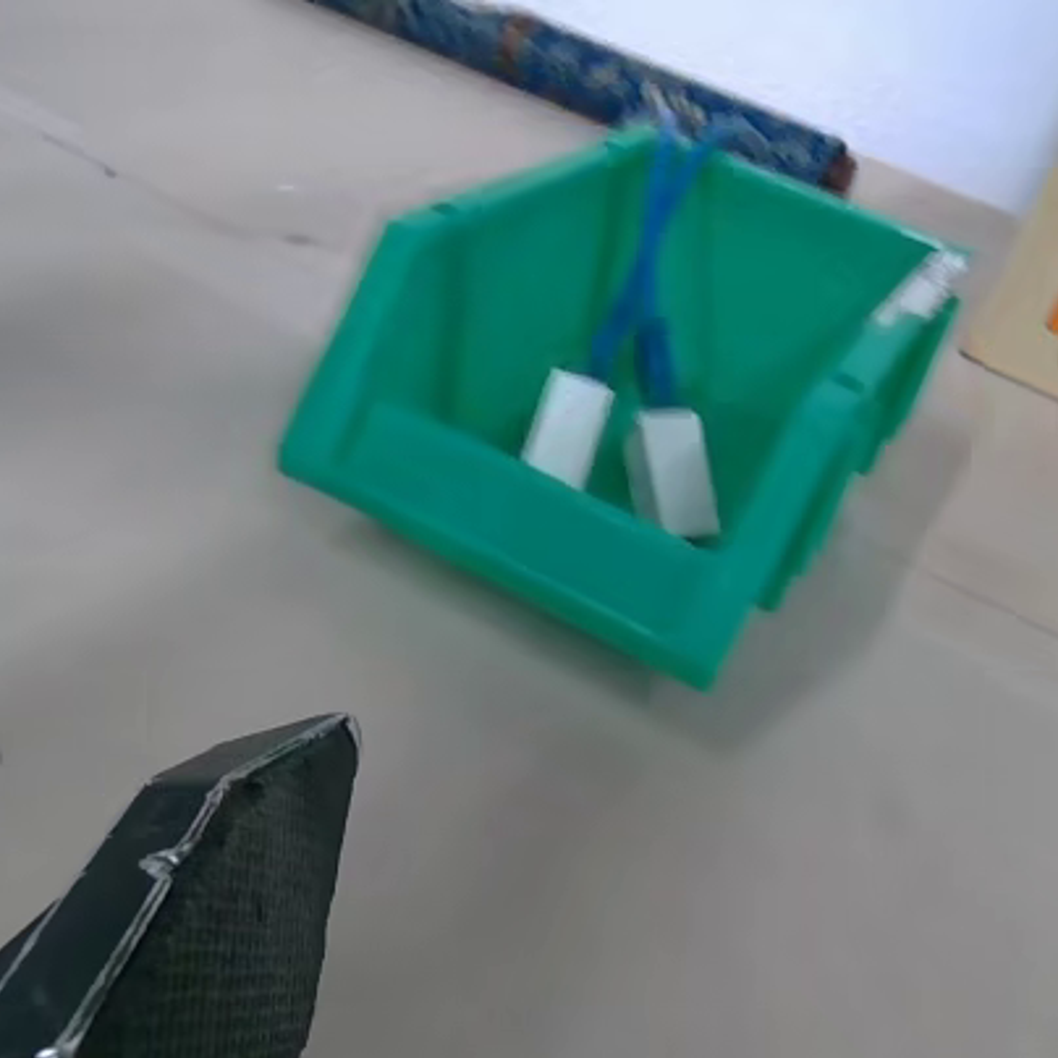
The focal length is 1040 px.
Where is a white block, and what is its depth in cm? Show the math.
Position in the image: (569, 430)
Edges: (536, 417), (598, 438)
Apparent size = √((598 − 536)² + (438 − 417)²) = 65 px
Physical size ≈ 1.7 cm
Depth = focal length × physical size / apparent size = 1040 × 1.7 / 65 = 27.2 cm
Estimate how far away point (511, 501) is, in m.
0.24
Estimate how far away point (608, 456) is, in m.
0.31
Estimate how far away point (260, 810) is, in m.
0.08
